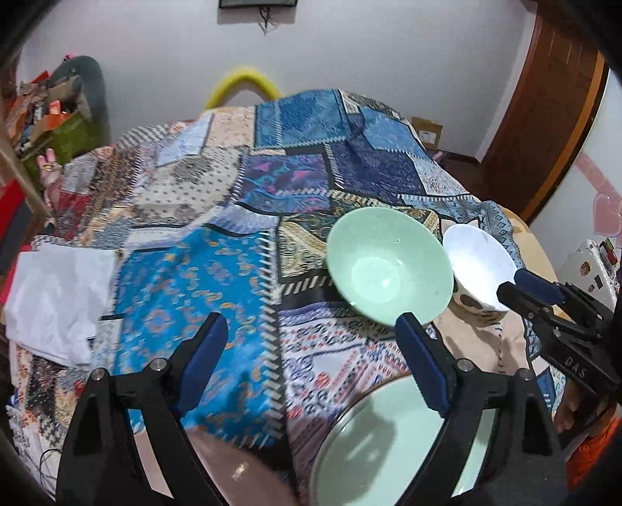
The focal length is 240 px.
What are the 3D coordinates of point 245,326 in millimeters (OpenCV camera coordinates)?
(-68, 77, 231)

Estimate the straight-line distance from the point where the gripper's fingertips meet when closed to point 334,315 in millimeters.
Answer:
113

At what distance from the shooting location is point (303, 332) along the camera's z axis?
23.3 centimetres

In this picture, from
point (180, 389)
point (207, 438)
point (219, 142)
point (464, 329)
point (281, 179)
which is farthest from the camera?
point (219, 142)

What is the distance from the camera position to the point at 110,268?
14.13 inches

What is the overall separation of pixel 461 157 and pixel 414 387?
2370mm

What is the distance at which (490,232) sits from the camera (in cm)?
33.2

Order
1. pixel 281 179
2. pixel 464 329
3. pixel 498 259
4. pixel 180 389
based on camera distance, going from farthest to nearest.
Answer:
pixel 281 179 → pixel 498 259 → pixel 464 329 → pixel 180 389

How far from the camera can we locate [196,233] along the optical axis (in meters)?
0.274

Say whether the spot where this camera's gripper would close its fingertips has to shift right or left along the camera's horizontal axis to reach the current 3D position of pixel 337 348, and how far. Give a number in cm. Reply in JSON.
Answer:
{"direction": "right", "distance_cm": 2.5}

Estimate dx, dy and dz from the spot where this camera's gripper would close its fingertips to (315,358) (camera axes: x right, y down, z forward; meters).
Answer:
(0.003, 0.067, 0.083)

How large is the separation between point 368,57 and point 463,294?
4.887 feet

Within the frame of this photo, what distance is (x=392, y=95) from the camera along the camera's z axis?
4.255 ft

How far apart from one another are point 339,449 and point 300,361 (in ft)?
0.317

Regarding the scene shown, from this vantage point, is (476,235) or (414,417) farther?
(476,235)

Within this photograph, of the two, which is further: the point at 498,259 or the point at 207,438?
the point at 498,259

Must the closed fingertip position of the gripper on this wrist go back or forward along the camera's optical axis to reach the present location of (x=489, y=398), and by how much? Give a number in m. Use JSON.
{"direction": "back", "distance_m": 0.080}

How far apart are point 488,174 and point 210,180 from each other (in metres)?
2.337

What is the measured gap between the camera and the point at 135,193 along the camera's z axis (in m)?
0.556

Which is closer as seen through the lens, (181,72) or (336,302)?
(336,302)

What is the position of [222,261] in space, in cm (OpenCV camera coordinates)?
(-11.0, 1.2, 27.7)

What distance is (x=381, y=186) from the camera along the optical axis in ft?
1.370

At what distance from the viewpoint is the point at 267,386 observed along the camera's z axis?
196mm

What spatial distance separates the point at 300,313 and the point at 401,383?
4.91 inches

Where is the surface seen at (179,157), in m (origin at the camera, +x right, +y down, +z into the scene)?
(-0.313, -0.221, 0.470)

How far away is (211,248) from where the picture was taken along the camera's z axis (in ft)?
0.938

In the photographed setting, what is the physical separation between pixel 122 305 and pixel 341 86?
1.531 m
